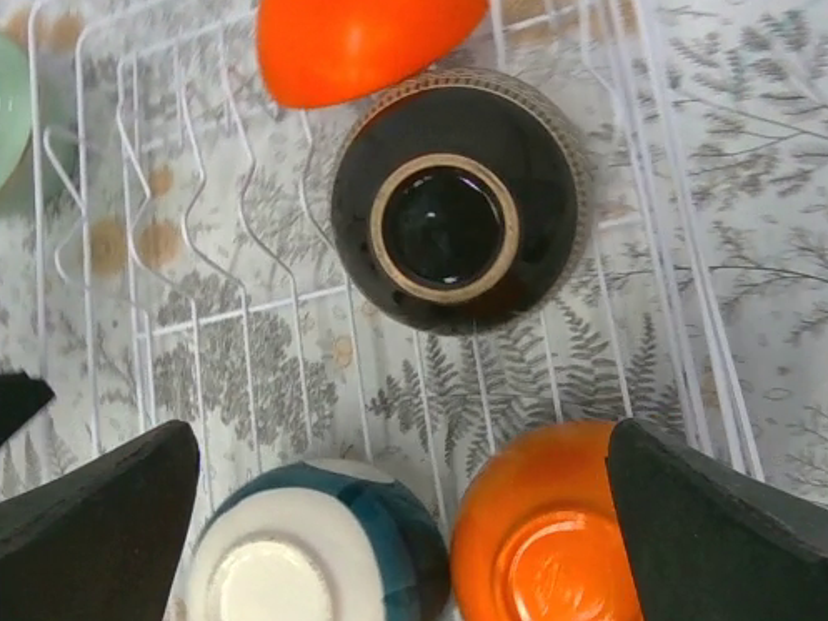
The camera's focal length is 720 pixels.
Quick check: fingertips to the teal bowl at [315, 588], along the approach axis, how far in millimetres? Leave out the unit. 23
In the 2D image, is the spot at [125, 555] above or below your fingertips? below
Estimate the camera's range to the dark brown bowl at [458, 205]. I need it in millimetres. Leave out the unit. 255
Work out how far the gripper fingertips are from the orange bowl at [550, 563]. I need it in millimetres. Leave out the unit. 129
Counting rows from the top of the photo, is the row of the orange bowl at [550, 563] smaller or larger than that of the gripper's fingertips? larger
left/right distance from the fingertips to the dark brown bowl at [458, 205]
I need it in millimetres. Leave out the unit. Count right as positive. 20
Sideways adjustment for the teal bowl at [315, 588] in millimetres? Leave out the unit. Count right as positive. -33
